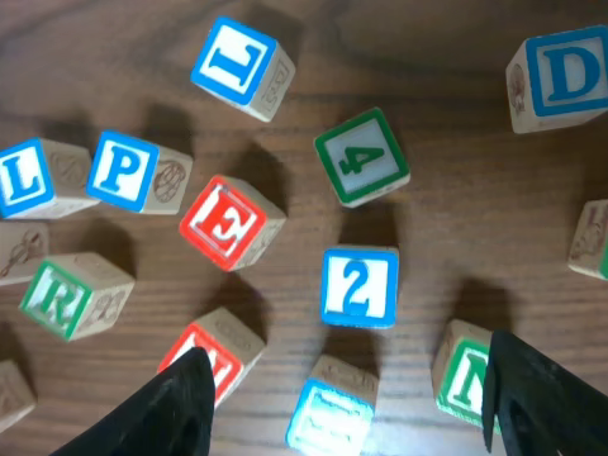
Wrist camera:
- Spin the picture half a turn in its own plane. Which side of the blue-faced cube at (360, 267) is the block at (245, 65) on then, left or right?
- Right
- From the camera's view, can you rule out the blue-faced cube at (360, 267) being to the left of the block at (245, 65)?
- Yes
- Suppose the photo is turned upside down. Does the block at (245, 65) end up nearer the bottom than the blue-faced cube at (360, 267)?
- Yes
